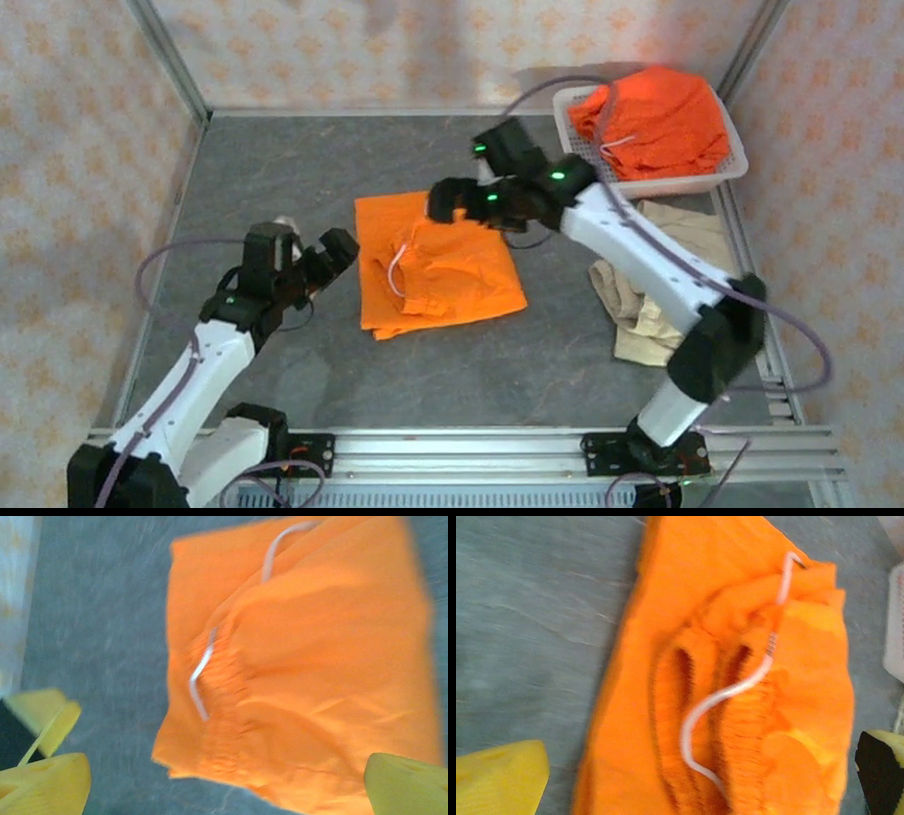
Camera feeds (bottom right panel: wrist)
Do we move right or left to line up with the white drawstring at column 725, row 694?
right
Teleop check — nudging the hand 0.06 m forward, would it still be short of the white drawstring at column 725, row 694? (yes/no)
yes
